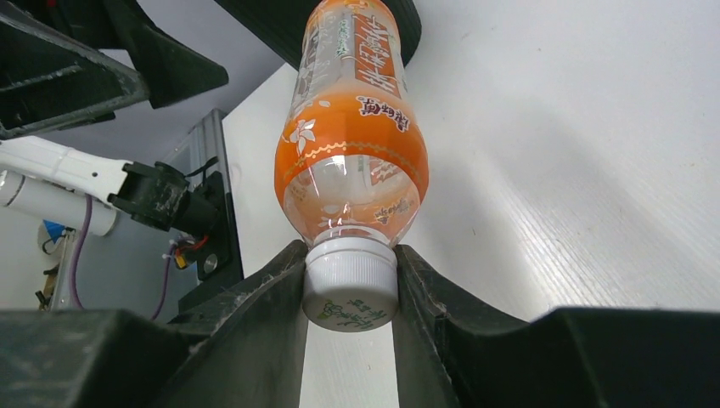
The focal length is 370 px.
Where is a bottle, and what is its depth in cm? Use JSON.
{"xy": [351, 155], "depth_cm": 12.8}
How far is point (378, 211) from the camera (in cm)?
12.6
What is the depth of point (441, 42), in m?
0.494
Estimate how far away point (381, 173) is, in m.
0.129
